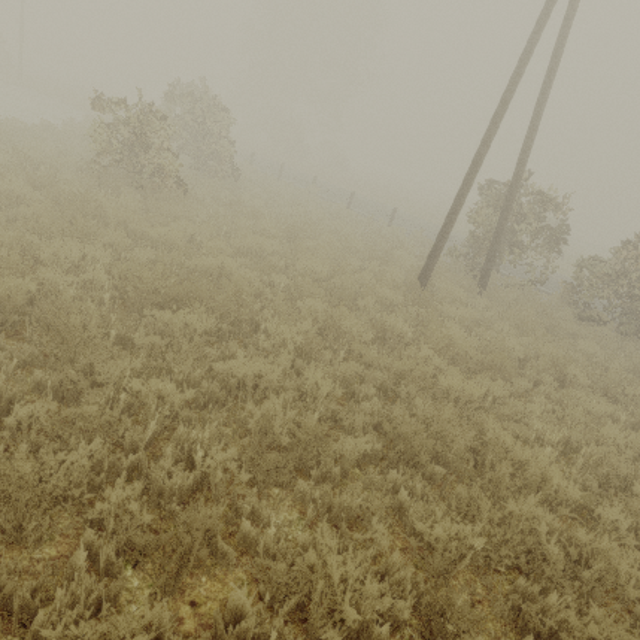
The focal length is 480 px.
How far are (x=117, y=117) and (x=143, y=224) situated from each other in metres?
4.48

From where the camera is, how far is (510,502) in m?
4.44

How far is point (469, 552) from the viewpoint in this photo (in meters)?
4.00

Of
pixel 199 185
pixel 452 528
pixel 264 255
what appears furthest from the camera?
pixel 199 185

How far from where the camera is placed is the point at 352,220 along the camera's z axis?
19293mm

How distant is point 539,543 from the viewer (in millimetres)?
4848

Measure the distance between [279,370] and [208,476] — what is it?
165 centimetres

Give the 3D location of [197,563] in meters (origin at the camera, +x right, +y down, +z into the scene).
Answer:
(-0.91, 1.79, 3.66)

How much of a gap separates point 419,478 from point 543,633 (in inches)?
61.6

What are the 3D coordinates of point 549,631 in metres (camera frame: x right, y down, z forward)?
(1.78, 2.40, 3.86)

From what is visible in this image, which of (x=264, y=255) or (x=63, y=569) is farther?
(x=264, y=255)

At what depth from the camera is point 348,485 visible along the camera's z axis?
181 inches

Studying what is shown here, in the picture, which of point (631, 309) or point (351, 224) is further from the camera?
point (351, 224)

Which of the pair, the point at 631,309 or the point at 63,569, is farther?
the point at 631,309

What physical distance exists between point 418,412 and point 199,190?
11.4 m

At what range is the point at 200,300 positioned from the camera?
22.7 ft

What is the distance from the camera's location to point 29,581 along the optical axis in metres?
2.92

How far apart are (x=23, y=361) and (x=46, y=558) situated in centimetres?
260

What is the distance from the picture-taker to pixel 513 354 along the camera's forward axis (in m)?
9.57

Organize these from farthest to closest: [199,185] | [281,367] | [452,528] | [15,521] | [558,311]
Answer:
[199,185], [558,311], [281,367], [452,528], [15,521]
